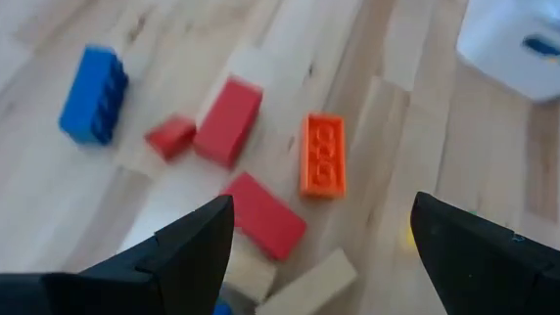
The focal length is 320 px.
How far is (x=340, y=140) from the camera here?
25.7 cm

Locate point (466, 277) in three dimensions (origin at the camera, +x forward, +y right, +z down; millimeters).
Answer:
(75, 46, 29)

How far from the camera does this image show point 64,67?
10.03 inches

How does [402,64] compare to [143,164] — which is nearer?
[143,164]

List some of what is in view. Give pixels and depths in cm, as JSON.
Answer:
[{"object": "orange block", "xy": [322, 153], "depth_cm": 25.6}]

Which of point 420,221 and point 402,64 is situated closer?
point 420,221

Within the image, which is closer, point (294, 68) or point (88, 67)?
point (88, 67)

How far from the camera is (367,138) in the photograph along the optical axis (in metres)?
0.288

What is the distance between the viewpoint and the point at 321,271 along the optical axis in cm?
22.7

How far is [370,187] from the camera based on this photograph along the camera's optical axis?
0.895 ft

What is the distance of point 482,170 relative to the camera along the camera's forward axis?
30.1 centimetres

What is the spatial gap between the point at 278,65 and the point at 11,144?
0.214m

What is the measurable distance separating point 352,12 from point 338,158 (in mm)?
182

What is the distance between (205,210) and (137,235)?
159mm

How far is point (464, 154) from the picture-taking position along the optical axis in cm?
30.4

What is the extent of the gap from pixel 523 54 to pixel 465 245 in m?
0.324

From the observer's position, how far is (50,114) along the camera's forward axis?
24.1 centimetres

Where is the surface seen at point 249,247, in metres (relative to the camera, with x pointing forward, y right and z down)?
(0.236, -0.023, 0.067)
